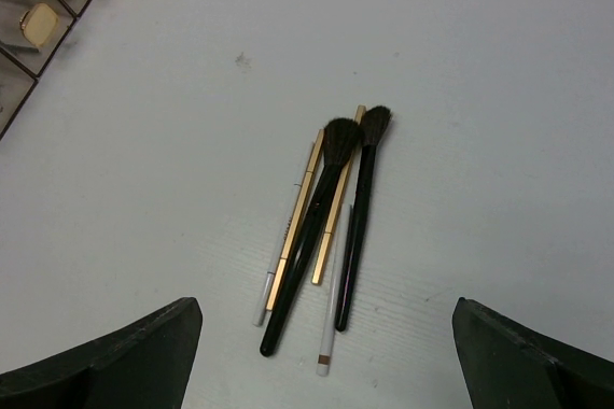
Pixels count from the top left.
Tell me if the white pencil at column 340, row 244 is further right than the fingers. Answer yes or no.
yes
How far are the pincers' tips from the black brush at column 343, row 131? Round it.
approximately 0.21 m
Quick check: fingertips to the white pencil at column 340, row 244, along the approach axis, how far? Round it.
approximately 0.13 m
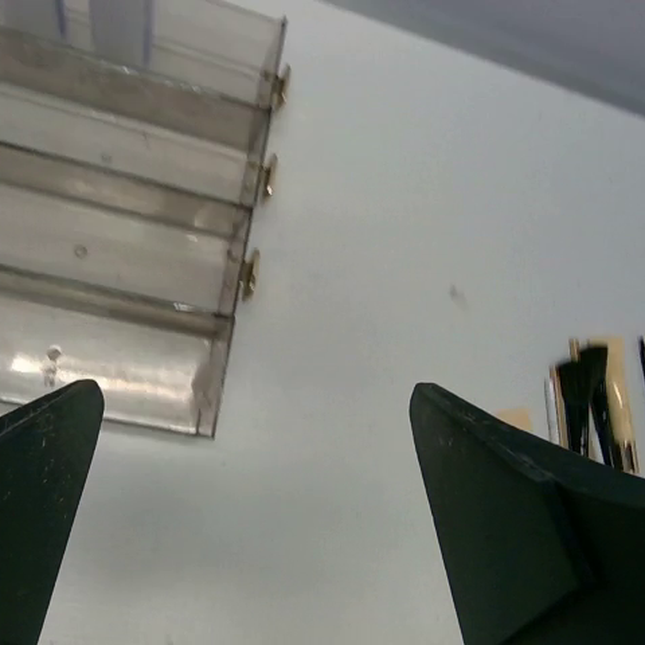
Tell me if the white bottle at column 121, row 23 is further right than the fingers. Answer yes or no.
no
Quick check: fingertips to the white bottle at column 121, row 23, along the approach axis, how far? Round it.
approximately 0.30 m
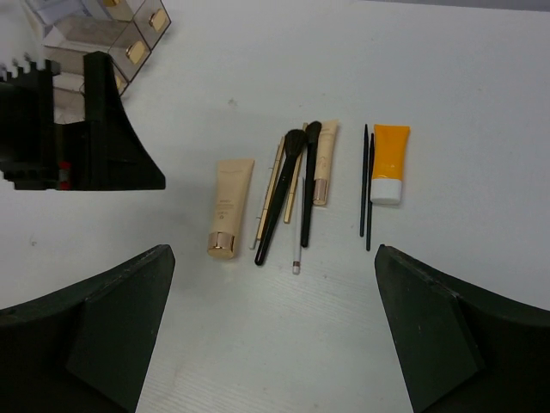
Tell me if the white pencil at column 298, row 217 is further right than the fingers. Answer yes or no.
yes
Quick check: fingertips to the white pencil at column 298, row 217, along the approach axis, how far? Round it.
approximately 0.18 m
